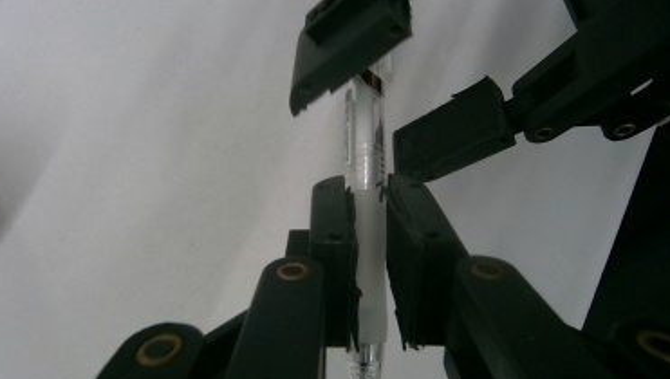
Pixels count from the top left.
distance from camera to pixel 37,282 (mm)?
175 mm.
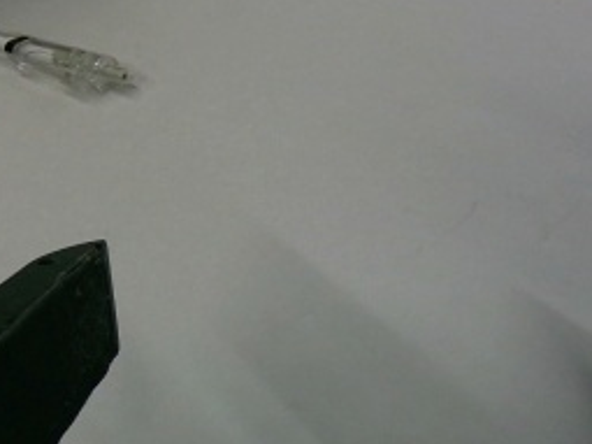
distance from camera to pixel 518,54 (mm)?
155 mm.
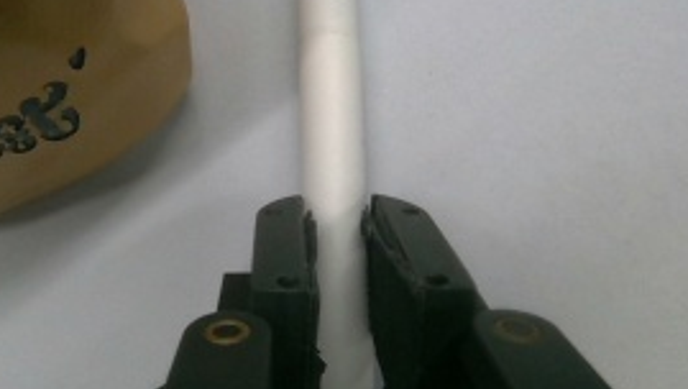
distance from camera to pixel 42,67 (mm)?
75 mm.
